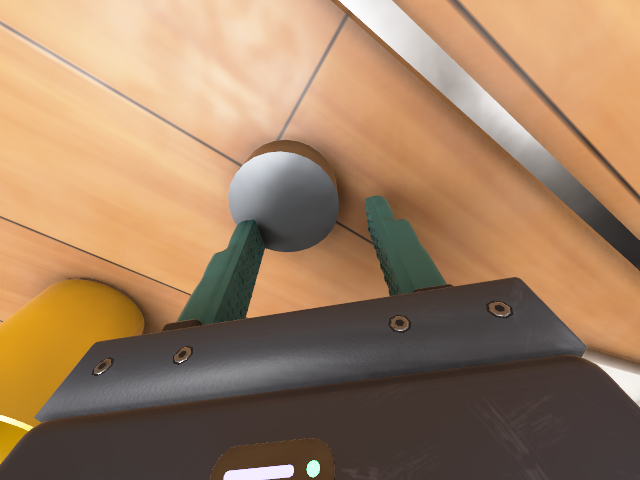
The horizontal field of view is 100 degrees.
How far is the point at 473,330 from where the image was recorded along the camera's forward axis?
0.053 metres

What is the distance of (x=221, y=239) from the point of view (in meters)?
0.187

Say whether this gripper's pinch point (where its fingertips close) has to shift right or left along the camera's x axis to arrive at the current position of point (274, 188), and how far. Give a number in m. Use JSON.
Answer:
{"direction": "left", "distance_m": 0.020}

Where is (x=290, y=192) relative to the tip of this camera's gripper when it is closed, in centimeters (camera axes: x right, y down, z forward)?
(-1.1, -1.6, -1.1)

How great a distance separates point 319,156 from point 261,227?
51 millimetres

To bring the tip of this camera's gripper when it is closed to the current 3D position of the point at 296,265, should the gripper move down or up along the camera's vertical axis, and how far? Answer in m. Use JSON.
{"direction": "down", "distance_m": 0.028}

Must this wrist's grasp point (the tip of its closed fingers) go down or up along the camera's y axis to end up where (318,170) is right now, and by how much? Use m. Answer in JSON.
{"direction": "up", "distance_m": 0.026}

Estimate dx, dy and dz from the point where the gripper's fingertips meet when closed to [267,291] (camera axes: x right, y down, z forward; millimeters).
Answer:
(-38, 50, 62)

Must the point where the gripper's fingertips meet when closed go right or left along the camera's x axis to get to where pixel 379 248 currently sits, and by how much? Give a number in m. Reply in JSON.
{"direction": "right", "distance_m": 0.030}

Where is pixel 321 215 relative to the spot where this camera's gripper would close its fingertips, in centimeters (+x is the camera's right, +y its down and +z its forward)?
(0.5, -0.4, -0.3)

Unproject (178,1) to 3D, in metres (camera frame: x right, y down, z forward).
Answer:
(-0.063, -0.106, 0.119)

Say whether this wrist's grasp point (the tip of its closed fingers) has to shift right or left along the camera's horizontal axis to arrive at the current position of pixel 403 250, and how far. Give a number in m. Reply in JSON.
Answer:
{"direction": "right", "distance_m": 0.035}

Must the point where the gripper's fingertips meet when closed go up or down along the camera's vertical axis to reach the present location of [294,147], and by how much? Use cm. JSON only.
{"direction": "up", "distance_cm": 3.9}

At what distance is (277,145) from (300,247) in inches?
2.31

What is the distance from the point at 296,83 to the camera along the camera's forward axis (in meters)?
0.136

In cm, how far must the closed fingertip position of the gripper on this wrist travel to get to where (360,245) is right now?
5.2

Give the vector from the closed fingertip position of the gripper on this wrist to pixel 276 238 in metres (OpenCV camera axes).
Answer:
(-0.021, 0.008, 0.005)

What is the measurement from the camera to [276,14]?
4.79 inches

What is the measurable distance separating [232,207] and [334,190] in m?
0.056

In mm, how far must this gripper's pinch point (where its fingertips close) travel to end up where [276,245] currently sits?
26
